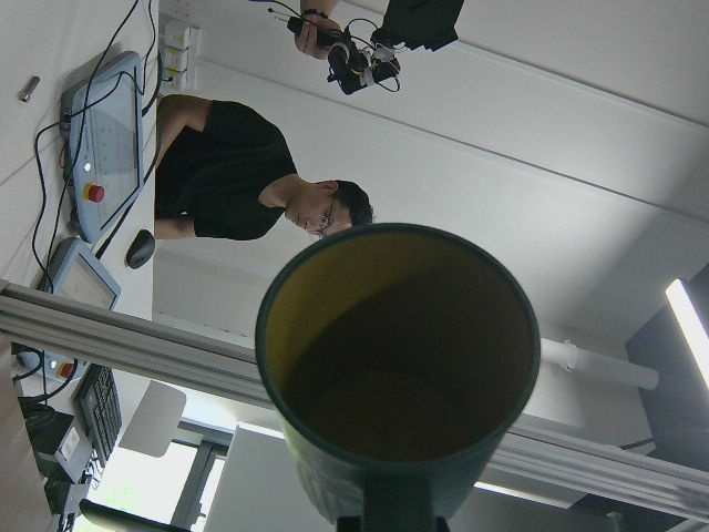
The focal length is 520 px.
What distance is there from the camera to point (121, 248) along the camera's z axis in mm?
1168

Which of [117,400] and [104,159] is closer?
[104,159]

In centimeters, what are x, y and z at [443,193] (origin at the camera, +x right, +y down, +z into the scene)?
(44.9, -38.4, 261.5)

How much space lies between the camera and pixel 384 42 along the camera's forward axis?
95.1 cm

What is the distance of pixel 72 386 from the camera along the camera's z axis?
1.11m

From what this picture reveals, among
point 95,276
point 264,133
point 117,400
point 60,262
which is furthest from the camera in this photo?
point 264,133

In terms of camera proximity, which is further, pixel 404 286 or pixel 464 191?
pixel 464 191

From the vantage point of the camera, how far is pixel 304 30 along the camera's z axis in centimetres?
115.4

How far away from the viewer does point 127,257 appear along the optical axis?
121.7cm

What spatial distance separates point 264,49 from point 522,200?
4.680 feet

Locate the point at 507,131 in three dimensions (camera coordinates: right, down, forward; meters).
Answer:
(0.706, -0.637, 2.383)

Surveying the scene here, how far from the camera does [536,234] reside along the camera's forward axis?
2.71m

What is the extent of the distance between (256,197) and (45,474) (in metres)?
0.95

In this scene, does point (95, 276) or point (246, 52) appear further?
point (246, 52)

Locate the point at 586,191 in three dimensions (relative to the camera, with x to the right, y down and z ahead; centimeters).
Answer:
(113.8, -38.3, 253.3)

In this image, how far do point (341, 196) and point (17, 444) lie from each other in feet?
3.70

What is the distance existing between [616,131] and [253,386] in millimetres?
2335

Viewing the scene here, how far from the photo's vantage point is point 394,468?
12.8 cm

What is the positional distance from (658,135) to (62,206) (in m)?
2.43

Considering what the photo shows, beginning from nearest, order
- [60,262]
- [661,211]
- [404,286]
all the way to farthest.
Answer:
[404,286]
[60,262]
[661,211]

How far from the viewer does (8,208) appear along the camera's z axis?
71.0 cm

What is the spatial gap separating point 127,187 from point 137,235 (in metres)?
0.25

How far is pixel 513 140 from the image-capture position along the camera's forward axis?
7.898ft
